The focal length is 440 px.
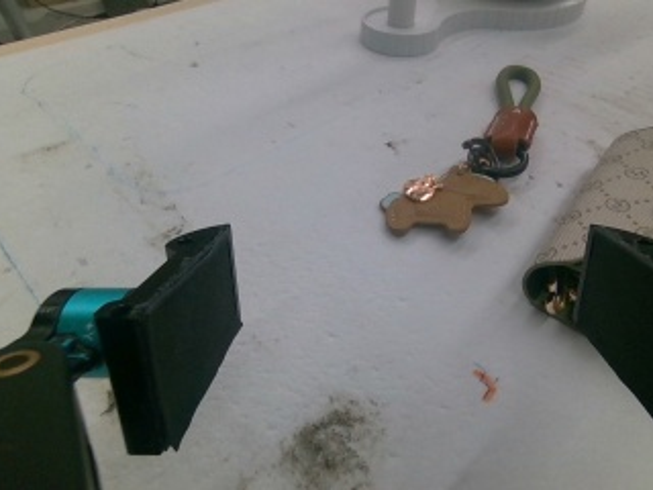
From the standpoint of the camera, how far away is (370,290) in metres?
0.17

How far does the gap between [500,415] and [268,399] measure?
2.89 inches

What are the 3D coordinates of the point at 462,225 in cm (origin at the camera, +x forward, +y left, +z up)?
(18.4, -5.8, 0.8)

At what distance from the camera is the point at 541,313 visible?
0.523ft

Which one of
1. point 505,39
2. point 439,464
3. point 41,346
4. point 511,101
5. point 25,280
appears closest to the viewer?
point 41,346

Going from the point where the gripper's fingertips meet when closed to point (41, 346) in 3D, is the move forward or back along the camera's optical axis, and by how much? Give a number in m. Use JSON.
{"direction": "back", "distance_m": 0.041}

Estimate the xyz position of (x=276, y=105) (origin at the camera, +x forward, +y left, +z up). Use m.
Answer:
(0.265, 0.029, 0.082)

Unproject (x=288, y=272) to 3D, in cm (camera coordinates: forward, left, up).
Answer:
(17.7, 1.4, -1.1)

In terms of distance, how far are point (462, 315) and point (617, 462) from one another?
0.211ft

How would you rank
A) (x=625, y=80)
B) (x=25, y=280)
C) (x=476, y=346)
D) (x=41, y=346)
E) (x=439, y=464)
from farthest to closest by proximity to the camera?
(x=625, y=80) → (x=25, y=280) → (x=476, y=346) → (x=439, y=464) → (x=41, y=346)

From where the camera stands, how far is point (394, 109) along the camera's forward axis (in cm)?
25.9

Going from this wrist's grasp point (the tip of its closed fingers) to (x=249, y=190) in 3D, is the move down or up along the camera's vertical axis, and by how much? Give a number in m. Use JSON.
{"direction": "up", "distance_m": 0.033}

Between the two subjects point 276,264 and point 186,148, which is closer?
point 276,264

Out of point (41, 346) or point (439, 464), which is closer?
point (41, 346)

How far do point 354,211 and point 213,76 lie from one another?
155 millimetres

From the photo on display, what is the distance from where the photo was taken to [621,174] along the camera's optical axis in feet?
0.56

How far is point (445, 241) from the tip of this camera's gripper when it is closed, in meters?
0.08

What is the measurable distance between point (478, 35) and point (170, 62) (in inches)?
8.95

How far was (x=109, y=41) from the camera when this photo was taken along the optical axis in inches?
12.97

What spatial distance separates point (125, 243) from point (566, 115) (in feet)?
0.81

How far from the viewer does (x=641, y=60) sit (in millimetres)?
310

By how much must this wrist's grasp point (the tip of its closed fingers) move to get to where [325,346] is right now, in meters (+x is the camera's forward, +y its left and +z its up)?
(0.042, 0.020, -0.027)

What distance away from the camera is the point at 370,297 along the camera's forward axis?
167 mm

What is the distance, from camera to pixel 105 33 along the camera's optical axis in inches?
13.33

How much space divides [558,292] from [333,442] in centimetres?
9.2

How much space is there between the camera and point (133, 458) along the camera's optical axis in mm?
133

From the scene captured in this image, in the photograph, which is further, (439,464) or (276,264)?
(276,264)
